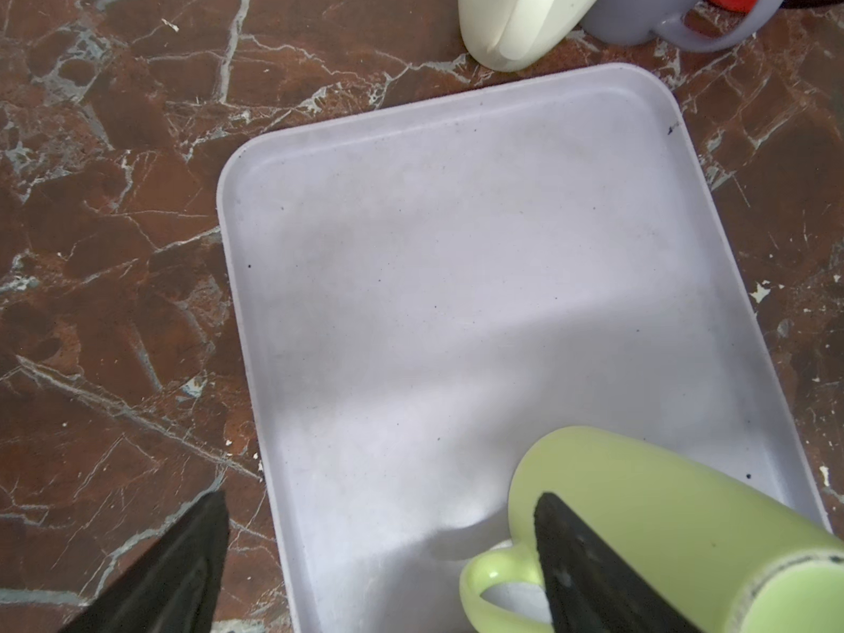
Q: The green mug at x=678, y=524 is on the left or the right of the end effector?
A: Right.
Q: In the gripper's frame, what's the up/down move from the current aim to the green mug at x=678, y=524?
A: 1.7 cm down.
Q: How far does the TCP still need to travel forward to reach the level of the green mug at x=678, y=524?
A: Approximately 0.9 cm.
